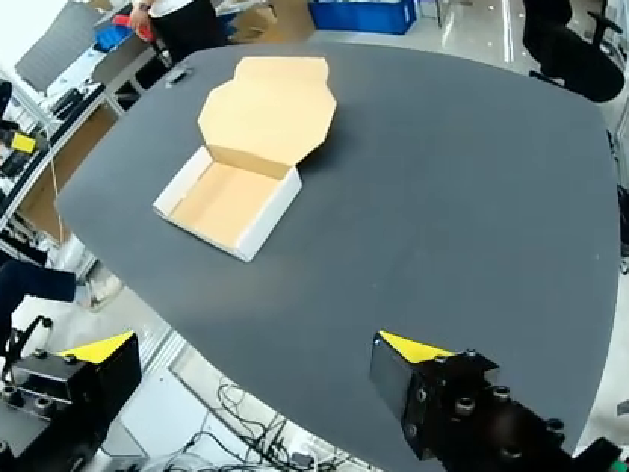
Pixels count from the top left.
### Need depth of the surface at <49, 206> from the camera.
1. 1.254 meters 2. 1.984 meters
1

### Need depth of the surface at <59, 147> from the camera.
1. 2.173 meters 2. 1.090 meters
2

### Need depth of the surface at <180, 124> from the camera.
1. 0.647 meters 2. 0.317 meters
1

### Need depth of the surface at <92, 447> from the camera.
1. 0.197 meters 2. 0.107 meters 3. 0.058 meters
3

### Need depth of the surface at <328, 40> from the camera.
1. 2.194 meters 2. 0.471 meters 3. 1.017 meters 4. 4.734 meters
1

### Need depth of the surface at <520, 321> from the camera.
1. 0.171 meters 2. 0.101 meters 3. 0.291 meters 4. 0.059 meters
3

